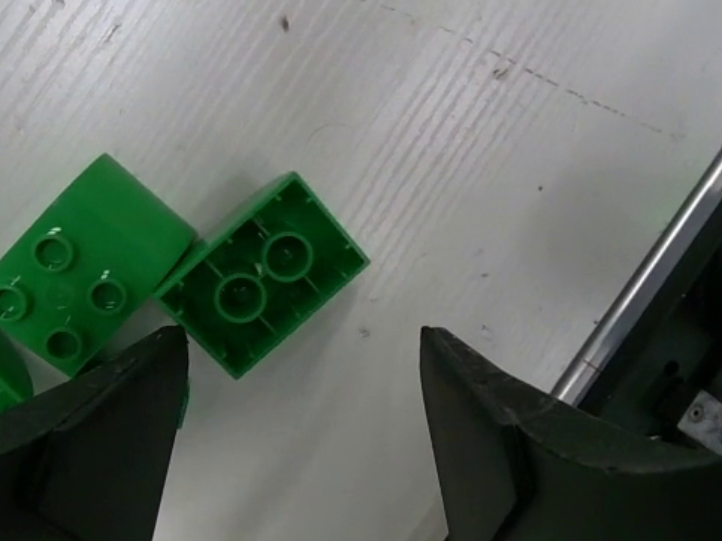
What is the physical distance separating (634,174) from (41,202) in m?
0.183

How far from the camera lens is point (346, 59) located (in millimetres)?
163

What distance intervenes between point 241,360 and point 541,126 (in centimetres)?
11.7

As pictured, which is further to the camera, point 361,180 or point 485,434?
point 361,180

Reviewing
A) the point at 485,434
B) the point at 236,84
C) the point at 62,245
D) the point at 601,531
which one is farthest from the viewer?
the point at 236,84

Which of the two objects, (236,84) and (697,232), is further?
(697,232)

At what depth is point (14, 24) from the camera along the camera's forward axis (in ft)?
0.449

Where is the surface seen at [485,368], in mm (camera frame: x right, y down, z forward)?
(23, 18, 111)

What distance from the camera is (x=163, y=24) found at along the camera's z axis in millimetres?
147

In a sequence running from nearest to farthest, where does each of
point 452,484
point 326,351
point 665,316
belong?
point 452,484 < point 326,351 < point 665,316

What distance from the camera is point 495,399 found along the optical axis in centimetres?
9.4

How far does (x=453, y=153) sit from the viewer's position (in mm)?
179

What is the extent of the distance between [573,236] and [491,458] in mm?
133

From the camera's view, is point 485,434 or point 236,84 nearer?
point 485,434

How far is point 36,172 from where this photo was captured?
0.480 ft

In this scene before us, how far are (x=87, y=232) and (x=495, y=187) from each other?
12.0 cm

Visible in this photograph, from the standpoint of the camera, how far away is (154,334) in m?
0.132

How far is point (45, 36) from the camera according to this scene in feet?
0.458

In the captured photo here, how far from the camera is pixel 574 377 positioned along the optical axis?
8.35 inches

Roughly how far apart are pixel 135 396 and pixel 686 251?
19.0 cm

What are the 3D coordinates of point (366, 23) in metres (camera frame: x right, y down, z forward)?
(0.002, -0.069, 0.163)

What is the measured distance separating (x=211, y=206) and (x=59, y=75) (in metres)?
0.051

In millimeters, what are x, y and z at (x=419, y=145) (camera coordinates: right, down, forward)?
(17, -37, 176)
